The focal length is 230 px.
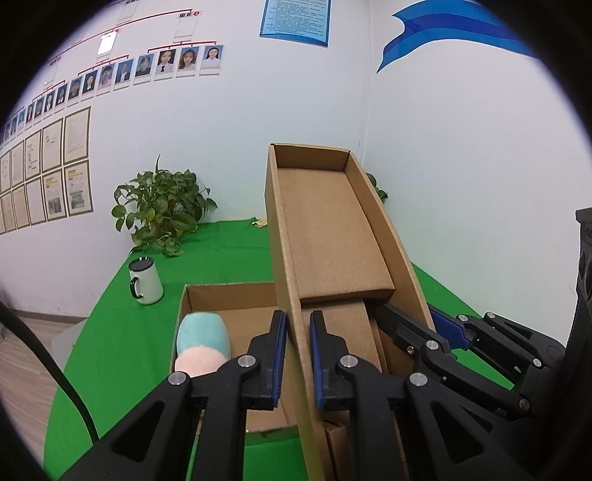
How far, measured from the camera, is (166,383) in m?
0.061

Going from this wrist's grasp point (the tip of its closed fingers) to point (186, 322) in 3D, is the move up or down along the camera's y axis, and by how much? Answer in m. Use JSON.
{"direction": "down", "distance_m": 0.074}

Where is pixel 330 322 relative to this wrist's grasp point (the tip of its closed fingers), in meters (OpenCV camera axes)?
(0.021, 0.007, 0.011)

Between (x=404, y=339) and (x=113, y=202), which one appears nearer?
(x=404, y=339)

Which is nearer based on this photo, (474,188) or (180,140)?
(474,188)

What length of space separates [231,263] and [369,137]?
3.551 ft

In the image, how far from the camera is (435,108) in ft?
2.240

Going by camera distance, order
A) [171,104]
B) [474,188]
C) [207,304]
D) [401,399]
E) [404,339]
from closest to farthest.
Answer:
[401,399]
[404,339]
[207,304]
[474,188]
[171,104]

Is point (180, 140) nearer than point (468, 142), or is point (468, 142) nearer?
point (468, 142)

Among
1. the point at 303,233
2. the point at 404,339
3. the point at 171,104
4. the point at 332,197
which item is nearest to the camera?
the point at 404,339

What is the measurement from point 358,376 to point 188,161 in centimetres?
130.8

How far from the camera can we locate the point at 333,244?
0.550 feet

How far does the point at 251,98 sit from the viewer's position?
3.347 ft

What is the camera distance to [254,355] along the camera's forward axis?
0.085m

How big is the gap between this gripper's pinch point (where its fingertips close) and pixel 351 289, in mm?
41

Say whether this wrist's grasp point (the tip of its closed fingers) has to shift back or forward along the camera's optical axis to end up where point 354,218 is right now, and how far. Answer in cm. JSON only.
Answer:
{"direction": "forward", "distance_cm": 5.6}

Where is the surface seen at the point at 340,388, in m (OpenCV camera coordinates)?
(0.015, 0.046, 0.069)

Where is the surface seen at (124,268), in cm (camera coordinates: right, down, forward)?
(-65.7, 4.5, 67.8)

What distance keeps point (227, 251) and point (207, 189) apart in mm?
506

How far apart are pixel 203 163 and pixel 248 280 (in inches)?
31.47

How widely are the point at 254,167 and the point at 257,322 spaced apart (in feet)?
3.113

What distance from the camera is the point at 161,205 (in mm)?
842

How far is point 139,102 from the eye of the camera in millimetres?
831

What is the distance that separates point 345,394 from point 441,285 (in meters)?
0.872

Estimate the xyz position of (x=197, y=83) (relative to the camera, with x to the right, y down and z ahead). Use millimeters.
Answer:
(-559, -955, 895)

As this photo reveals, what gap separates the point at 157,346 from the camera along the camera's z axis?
40.5cm

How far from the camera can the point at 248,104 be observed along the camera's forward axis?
1.032 metres
